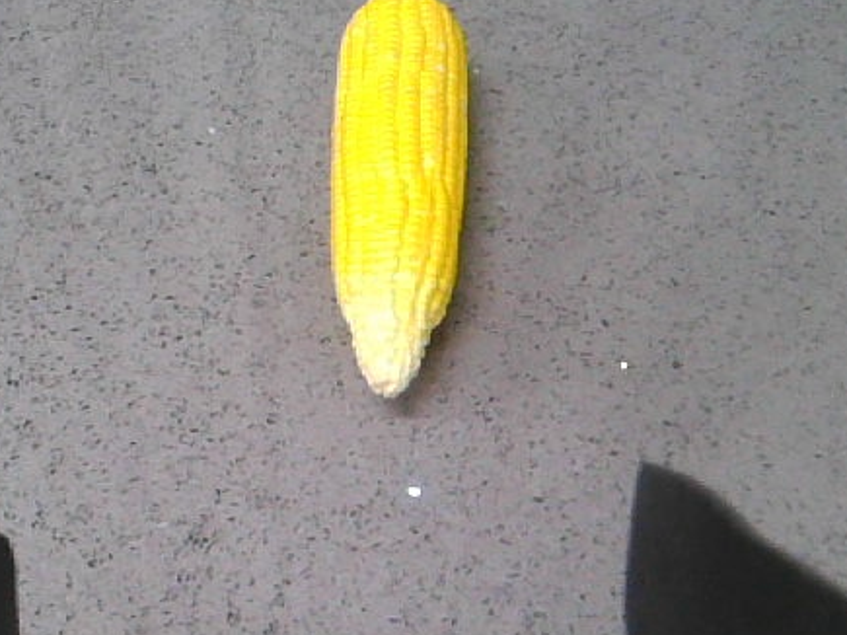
the corn horizontal offset from tool tip (cm; positive means right)	+3
the corn along-axis offset from fingertips (cm)	24
